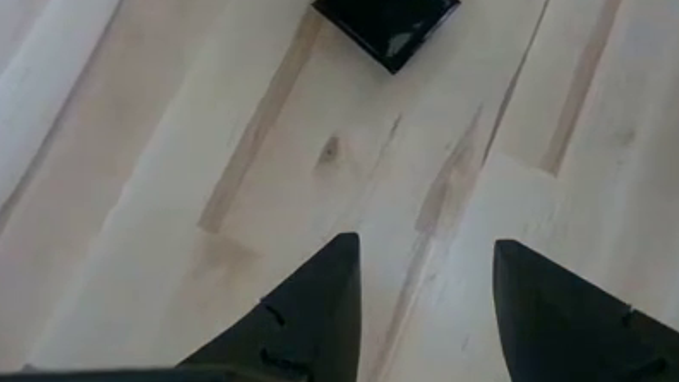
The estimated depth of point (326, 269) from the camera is 9 cm.
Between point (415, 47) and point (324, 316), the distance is 27 cm.
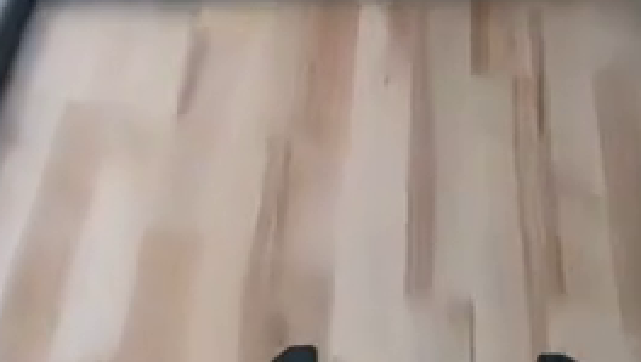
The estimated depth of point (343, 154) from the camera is 56 cm.
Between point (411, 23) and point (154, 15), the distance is 21 cm.
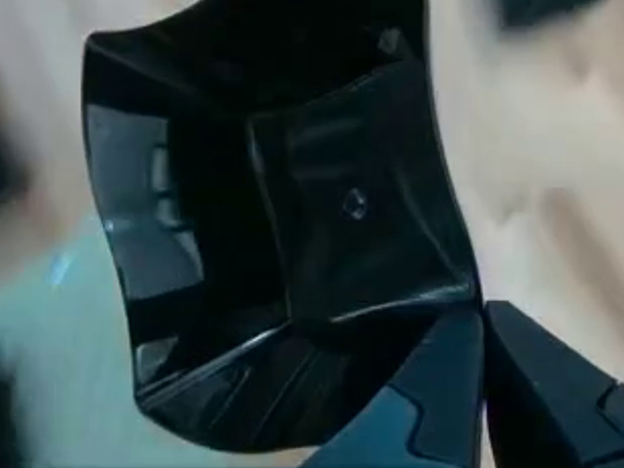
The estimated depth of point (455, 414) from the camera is 7 cm.
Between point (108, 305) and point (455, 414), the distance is 24 cm.
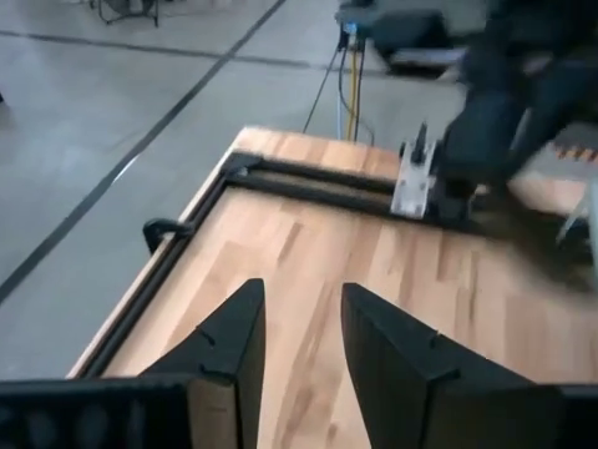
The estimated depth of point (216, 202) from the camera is 68 cm.
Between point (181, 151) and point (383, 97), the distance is 132 cm.
